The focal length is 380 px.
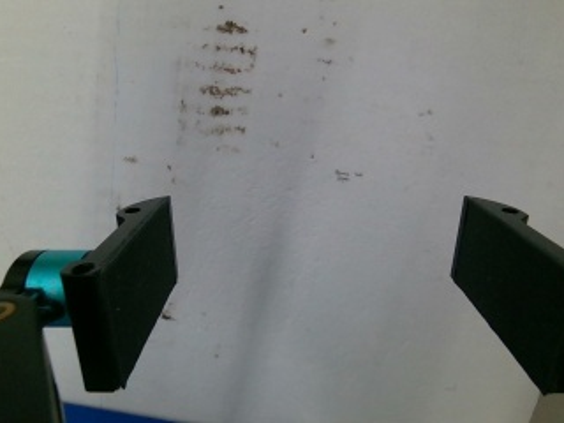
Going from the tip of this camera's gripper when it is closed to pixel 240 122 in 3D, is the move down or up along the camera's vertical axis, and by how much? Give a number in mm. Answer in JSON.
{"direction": "up", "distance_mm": 59}

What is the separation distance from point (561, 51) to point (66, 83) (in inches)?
10.92

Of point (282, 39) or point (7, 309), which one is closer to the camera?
point (7, 309)

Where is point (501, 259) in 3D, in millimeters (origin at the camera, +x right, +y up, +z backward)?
(51, -11, -88)

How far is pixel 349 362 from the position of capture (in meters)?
0.254

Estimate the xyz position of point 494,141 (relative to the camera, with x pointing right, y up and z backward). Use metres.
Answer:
(0.123, 0.040, -0.220)

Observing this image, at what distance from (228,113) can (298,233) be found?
0.270 ft

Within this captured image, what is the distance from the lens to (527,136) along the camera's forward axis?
219mm

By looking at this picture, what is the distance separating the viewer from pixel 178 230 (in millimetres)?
236

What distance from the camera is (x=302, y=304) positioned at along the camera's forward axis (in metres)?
0.245

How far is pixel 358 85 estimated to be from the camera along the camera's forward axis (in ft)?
0.704

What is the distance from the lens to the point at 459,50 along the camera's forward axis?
0.209 meters

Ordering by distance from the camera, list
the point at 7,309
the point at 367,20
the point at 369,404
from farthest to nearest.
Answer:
1. the point at 369,404
2. the point at 367,20
3. the point at 7,309

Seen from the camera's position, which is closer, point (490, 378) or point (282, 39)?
point (282, 39)

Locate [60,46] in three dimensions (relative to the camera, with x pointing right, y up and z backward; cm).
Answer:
(-12.4, 9.2, -21.3)

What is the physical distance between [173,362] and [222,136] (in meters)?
0.154

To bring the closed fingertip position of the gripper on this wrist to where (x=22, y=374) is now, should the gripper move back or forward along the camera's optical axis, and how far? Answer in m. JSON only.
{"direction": "back", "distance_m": 0.061}

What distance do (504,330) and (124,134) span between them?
21.0 cm

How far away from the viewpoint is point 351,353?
0.830 feet

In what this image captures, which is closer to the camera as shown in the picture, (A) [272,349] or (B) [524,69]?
(B) [524,69]

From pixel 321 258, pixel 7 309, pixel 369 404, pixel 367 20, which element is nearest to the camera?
pixel 7 309

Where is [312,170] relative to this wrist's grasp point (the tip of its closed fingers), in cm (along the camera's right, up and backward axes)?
(0.8, 3.2, -11.2)

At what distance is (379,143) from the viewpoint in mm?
221

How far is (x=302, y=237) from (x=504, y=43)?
156 mm

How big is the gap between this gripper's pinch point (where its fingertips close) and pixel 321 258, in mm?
127

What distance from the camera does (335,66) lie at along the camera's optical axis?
0.697 ft

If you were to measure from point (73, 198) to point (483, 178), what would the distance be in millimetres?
247
